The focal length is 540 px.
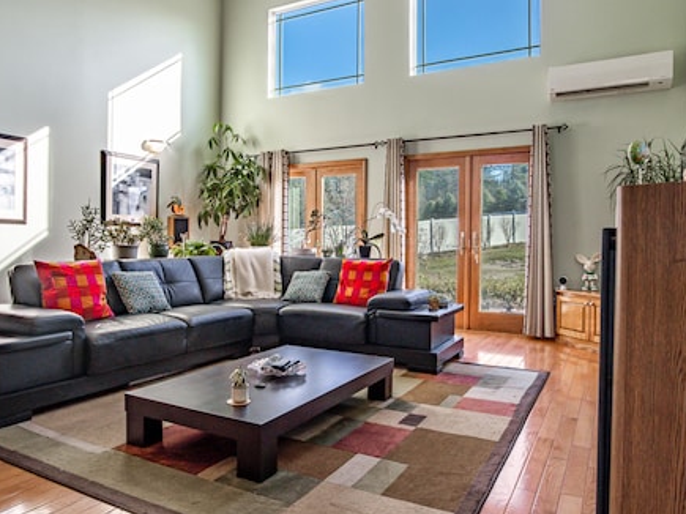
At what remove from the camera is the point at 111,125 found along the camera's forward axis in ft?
20.8

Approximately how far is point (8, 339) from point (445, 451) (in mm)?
2445

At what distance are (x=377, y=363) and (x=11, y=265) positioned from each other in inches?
163

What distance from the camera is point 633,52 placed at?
18.6ft

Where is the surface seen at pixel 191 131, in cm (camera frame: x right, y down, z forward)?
(-218, -180, 760)

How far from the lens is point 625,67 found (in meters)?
5.50

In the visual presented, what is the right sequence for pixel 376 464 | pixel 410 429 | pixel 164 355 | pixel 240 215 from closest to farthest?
pixel 376 464 → pixel 410 429 → pixel 164 355 → pixel 240 215

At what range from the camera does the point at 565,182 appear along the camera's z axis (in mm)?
6002

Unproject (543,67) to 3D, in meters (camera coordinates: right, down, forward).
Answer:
(2.21, -2.11, 6.08)

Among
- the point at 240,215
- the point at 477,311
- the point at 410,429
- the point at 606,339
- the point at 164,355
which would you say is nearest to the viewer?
the point at 606,339

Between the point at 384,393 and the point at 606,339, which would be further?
the point at 384,393

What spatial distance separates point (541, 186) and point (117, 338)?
4550 mm

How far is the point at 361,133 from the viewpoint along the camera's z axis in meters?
7.10

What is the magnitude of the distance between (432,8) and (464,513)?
6.26 meters

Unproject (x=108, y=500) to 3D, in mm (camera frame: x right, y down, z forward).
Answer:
(-930, 961, 2096)

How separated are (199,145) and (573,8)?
503 cm

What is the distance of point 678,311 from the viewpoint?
99 cm

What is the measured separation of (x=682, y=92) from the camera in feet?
18.1

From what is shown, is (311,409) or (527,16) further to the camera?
(527,16)

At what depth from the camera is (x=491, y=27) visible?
255 inches

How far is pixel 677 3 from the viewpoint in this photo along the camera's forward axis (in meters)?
5.48

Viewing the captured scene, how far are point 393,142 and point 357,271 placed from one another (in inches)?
94.8

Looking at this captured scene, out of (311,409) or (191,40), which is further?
(191,40)
